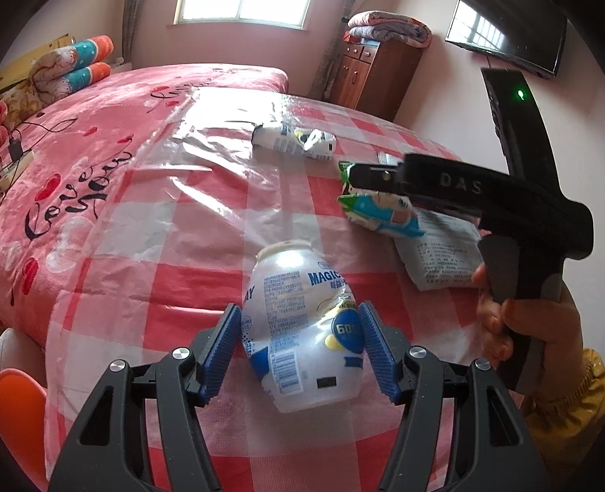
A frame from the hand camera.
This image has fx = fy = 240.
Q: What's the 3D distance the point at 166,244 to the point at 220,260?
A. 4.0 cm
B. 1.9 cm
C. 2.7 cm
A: A.
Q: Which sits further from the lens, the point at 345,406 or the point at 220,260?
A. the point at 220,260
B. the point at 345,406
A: A.
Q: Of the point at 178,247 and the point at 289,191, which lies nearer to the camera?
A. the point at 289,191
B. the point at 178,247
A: B.
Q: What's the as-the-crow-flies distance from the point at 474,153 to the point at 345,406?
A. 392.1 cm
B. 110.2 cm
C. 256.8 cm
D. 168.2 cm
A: B.
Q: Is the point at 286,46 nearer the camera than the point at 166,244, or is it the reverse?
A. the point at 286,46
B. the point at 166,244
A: B.
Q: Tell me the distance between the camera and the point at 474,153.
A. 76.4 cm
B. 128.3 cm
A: A.
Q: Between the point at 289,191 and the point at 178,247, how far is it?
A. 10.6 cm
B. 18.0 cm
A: A.
